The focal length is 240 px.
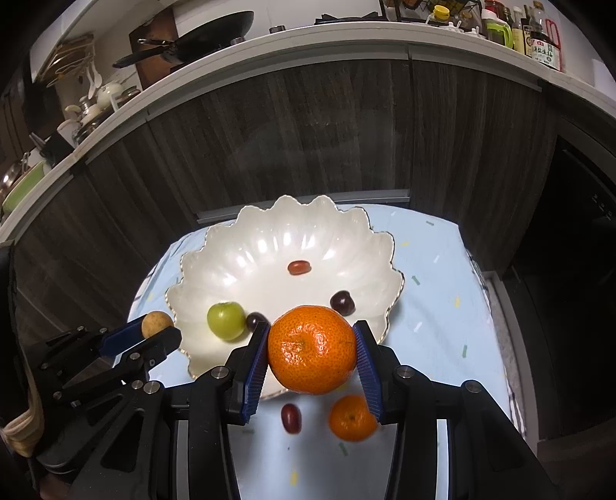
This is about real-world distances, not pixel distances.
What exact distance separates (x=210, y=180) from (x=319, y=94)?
0.33 m

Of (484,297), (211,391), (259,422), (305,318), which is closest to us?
(211,391)

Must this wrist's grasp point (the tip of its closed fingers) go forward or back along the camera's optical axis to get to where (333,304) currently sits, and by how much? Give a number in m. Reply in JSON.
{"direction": "forward", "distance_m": 0.140}

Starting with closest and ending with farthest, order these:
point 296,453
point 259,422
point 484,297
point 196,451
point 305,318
point 196,451 < point 305,318 < point 296,453 < point 259,422 < point 484,297

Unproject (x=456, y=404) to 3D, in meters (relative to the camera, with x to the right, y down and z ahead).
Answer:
(0.049, 0.047, 0.059)

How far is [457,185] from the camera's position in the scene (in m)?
0.47

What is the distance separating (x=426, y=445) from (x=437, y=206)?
0.60 meters

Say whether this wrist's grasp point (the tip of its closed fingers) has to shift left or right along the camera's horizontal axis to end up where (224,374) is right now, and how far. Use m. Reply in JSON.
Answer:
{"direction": "left", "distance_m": 0.032}

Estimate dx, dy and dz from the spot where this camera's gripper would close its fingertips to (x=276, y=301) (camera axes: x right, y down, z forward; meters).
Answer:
(-0.047, 0.012, 0.178)

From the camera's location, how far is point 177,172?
1.671 feet

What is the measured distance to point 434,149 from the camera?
0.42 m

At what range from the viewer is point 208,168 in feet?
1.65

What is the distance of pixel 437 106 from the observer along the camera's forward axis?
345 mm

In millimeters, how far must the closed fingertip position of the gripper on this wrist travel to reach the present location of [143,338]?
138

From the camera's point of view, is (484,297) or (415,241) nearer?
(484,297)

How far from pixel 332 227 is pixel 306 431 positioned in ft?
0.85

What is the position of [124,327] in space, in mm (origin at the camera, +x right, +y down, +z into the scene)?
(-141, 47, 134)

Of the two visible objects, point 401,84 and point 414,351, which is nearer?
point 414,351

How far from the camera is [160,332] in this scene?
5.48 inches

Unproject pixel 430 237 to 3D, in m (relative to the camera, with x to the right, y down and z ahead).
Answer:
(0.180, -0.042, 0.327)

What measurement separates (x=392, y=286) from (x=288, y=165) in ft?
1.25

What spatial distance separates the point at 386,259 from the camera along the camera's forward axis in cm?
25.7

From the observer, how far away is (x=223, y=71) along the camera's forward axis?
0.32 meters

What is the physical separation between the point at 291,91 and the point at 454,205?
1.546ft

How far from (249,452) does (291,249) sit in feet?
0.92

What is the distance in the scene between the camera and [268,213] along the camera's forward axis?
355 millimetres

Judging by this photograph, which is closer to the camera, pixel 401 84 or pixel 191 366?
pixel 191 366
